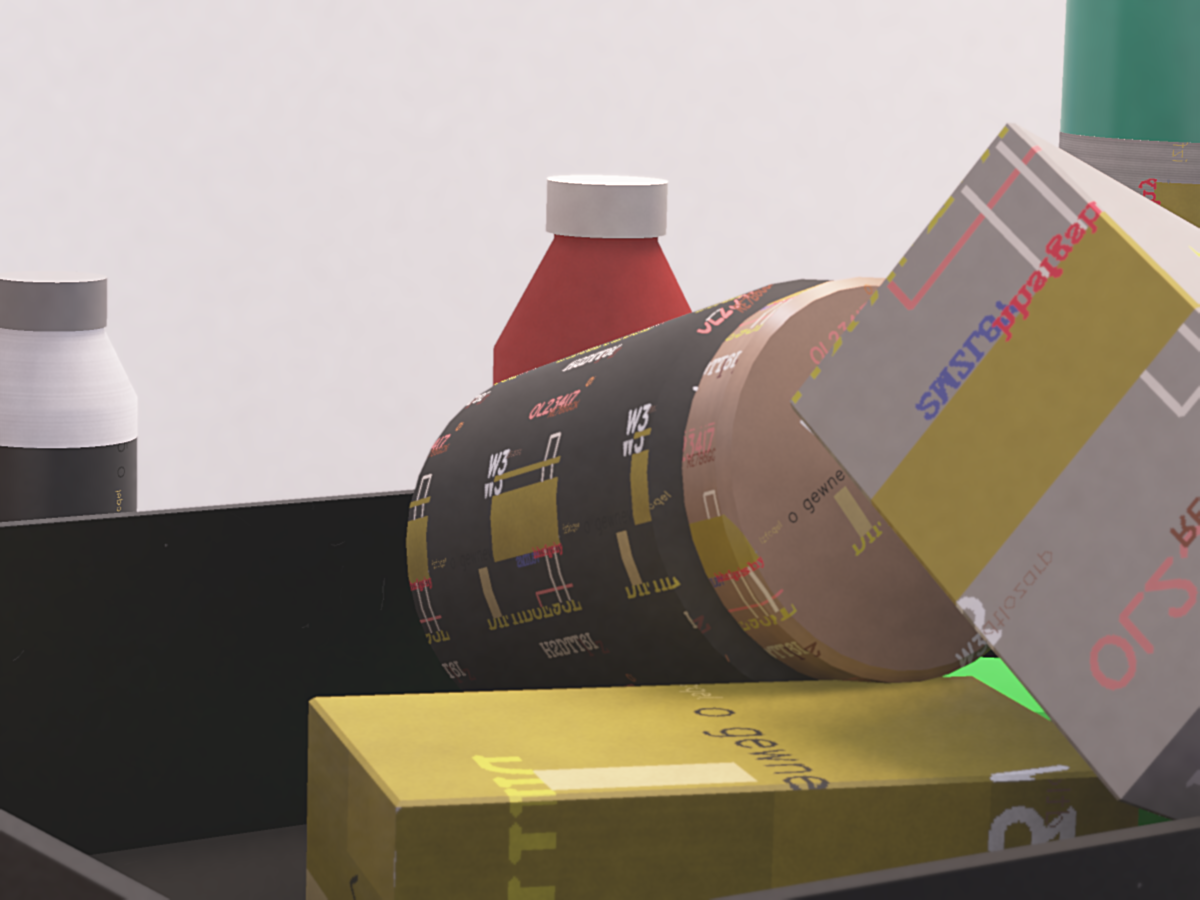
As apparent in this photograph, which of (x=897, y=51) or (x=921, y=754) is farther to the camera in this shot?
(x=897, y=51)

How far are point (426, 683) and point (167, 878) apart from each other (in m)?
0.085

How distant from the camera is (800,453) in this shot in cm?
59.9

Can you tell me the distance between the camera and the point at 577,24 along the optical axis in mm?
4622

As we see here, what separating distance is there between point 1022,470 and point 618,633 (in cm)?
11.6

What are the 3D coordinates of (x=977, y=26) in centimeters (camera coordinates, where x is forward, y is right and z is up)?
(422.4, 47.3, 53.1)

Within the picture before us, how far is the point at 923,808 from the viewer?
536mm

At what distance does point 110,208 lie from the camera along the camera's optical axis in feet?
17.175

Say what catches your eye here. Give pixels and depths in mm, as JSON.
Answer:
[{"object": "jar", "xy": [670, 520], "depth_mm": 604}]

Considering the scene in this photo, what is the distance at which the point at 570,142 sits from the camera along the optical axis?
4651 millimetres

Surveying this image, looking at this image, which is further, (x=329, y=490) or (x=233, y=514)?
(x=329, y=490)

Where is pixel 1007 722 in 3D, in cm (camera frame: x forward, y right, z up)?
(57.6, 7.0, -4.7)

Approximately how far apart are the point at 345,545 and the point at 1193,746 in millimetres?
275

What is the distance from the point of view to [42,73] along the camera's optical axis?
530.0cm

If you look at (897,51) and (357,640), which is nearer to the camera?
(357,640)

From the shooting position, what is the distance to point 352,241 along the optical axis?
4.924m

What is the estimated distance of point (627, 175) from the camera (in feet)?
15.073

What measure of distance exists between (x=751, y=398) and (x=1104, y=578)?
0.319 ft
